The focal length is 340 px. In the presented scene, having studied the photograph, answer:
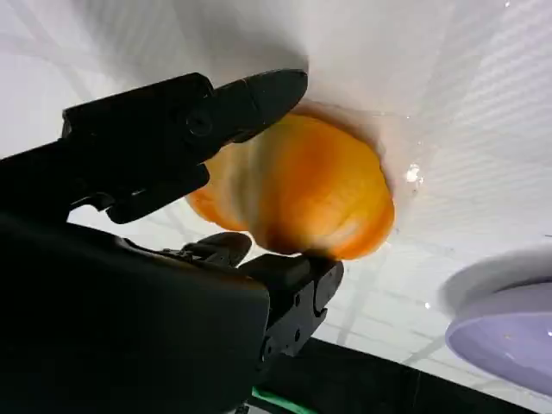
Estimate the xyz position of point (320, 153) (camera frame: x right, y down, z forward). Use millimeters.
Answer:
(14, -18, 109)

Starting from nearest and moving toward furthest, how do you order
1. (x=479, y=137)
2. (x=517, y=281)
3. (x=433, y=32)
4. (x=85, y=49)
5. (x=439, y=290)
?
(x=433, y=32) → (x=479, y=137) → (x=85, y=49) → (x=517, y=281) → (x=439, y=290)

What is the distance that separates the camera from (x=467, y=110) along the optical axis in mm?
107

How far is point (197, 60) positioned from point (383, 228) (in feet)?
0.321

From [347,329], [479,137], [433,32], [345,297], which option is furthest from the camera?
[347,329]

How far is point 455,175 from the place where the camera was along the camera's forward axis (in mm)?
132

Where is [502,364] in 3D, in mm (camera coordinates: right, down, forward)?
(170, 116, 251)

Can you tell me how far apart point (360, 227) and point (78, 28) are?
0.137 metres

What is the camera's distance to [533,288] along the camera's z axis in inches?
6.49

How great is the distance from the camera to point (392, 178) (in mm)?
147

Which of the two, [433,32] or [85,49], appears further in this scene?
[85,49]

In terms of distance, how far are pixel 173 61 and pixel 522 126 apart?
125 mm

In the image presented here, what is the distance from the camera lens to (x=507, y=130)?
10.8cm

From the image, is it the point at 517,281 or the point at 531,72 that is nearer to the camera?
the point at 531,72

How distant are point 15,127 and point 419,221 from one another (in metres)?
0.262

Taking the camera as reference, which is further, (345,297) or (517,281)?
(345,297)

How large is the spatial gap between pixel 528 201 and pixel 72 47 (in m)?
0.199

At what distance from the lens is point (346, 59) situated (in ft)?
0.352

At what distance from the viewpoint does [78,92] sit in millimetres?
170

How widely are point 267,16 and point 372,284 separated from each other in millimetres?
204

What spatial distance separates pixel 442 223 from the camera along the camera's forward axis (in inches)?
6.38

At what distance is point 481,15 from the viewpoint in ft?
0.275

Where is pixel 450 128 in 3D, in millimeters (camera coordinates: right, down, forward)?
(60, -28, 115)
